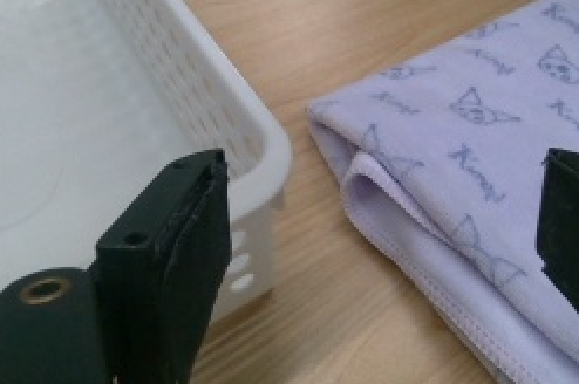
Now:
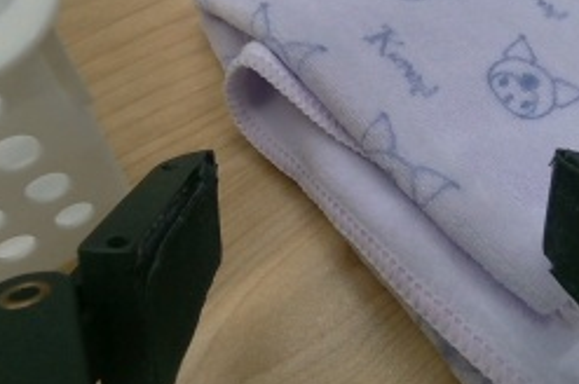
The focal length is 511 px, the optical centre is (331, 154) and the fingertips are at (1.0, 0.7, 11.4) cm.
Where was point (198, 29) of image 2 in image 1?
[306, 132]
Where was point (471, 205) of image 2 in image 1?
[536, 288]
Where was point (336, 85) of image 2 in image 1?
[432, 192]
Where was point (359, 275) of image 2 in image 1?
[444, 337]
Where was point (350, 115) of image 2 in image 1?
[444, 216]
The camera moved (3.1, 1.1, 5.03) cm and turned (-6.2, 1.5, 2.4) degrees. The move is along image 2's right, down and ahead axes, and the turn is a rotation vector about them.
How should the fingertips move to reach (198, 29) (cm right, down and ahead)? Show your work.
Same point in image 1: (306, 132)
Lens distortion: small
Without the rotation = (306, 132) rotated by (6.2, -1.5, -2.4) degrees = (290, 77)
Disparity in x = 290 − 198 = 92 px
Pixels from centre = 290 − 331 = -41 px
Depth = (focal length × move right − pixels from centre × move ahead) / disparity = (511 × 3.1 − (-41) × 5.03) / 92 = (1584.1 − (-206.23)) / 92 = 1790.33 / 92 = 19.5 cm
Right of the camera = (x − centre x) × depth / focal length = (198 − 331) × 19.5 / 511 = -5.1 cm
Down from the camera = (y − centre y) × depth / focal length = (29 − 154) × 19.5 / 511 = -4.8 cm
From the fingertips = (right, down, depth) − fingertips = (-5.1, -4.8, 19.5) − (1.0, 0.7, 11.4) = (-6.1, -5.5, 8.1) cm
Between the fingers? no
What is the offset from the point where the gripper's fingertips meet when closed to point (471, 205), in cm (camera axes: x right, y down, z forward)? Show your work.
Same point in image 1: (536, 288)
Lens distortion: small
Without the rotation = (536, 288) rotated by (6.2, -1.5, -2.4) degrees = (521, 221)
Disparity in x = 521 − 471 = 50 px
Pixels from centre = 521 − 331 = 190 px
Depth = (focal length × move right − pixels from centre × move ahead) / disparity = (511 × 3.1 − 190 × 5.03) / 50 = (1584.1 − 955.7) / 50 = 628.4 / 50 = 12.6 cm
Right of the camera = (x − centre x) × depth / focal length = (471 − 331) × 12.6 / 511 = 3.5 cm
Down from the camera = (y − centre y) × depth / focal length = (205 − 154) × 12.6 / 511 = 1.3 cm
From the fingertips = (right, down, depth) − fingertips = (3.5, 1.3, 12.6) − (1.0, 0.7, 11.4) = (2.5, 0.6, 1.2) cm
Between the fingers? maybe
